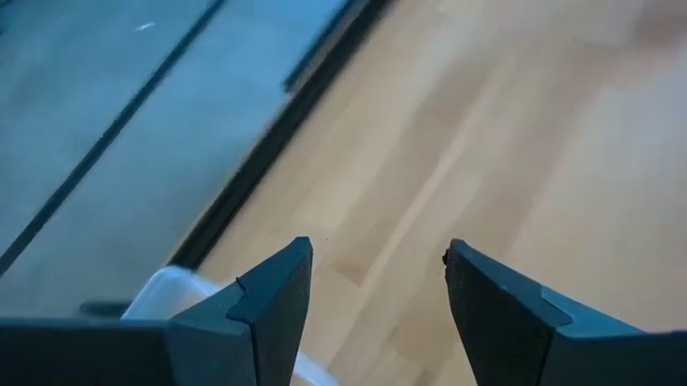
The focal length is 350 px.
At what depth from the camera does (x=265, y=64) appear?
140.6 cm

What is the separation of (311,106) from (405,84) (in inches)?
4.13

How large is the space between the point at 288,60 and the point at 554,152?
125.3cm

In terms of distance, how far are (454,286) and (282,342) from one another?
4.9 centimetres

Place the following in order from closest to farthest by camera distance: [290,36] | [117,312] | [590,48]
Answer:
[117,312], [590,48], [290,36]

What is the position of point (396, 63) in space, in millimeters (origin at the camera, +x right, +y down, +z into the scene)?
(56, -149, 388)

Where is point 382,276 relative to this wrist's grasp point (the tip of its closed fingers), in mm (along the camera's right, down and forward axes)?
(22, 52, 202)

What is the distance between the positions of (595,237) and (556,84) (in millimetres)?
158

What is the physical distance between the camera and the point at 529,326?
0.205 ft

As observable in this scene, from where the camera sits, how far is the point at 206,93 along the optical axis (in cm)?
141.3

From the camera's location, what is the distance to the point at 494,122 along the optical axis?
0.344 m

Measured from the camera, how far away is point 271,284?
0.073m

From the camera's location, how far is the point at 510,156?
0.330 metres

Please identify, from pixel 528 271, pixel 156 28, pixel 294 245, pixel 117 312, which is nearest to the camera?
pixel 294 245

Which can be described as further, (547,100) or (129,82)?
(129,82)

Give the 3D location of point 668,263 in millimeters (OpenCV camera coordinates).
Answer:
(258, 53, 276)

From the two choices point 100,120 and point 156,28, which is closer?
point 100,120

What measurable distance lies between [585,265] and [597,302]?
0.099 ft

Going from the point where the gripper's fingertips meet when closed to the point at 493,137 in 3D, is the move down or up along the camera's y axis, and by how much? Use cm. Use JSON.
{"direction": "up", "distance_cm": 7.7}

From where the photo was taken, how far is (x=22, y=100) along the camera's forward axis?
1.644 meters

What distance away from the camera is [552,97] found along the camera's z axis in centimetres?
34.3

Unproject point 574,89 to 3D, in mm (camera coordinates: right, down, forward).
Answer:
(226, -107, 341)

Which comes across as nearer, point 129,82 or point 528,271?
point 528,271

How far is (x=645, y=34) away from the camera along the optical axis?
34.7 centimetres

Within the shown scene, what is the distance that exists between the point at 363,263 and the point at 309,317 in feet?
0.224

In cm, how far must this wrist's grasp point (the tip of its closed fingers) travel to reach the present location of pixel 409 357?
21.3

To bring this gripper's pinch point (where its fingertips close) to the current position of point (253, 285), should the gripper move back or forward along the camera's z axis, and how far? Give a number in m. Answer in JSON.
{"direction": "back", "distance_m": 0.037}
